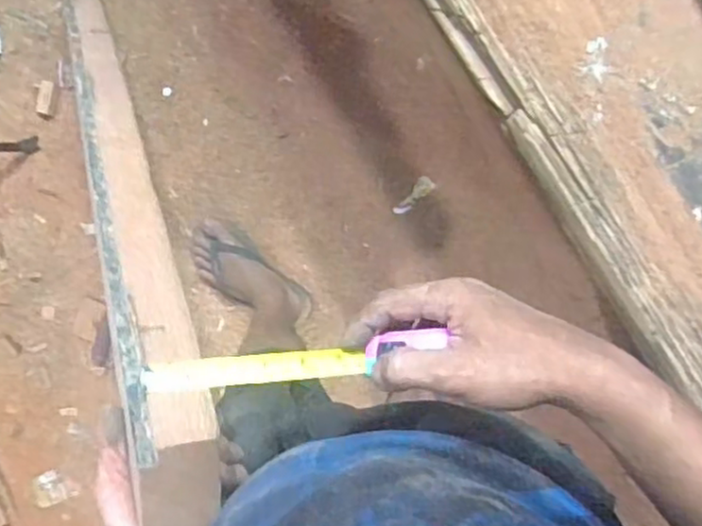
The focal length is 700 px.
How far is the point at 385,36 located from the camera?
1384 mm

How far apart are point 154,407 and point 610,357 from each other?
0.259 m

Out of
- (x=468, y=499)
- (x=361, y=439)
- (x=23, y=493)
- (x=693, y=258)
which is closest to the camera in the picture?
(x=468, y=499)

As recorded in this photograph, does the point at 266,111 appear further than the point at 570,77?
Yes

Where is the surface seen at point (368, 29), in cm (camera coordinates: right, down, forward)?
(3.4, -44.6, 139.0)

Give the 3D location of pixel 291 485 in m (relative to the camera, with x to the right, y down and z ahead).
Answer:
(-0.035, 0.129, 0.399)

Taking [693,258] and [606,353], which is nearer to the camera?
[606,353]

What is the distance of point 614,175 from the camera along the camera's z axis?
738 mm

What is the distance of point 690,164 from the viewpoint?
734mm

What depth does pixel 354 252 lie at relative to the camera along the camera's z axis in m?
1.406

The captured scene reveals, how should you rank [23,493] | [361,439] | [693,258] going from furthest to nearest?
[23,493]
[693,258]
[361,439]

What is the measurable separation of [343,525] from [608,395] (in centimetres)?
15.7

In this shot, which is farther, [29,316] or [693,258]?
[29,316]

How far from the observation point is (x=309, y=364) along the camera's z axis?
453 millimetres

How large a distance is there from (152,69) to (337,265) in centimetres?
53.8

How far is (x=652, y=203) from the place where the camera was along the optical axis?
731 millimetres

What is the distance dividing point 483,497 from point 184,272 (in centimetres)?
110.1

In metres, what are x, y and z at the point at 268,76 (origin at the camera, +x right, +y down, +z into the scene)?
(-0.164, -0.367, 1.426)

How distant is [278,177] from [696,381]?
0.900 meters

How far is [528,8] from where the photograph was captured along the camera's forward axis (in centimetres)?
75.8

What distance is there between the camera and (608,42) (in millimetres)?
749

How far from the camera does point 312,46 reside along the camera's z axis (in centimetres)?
141.9

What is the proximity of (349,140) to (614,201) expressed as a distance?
75.1 cm
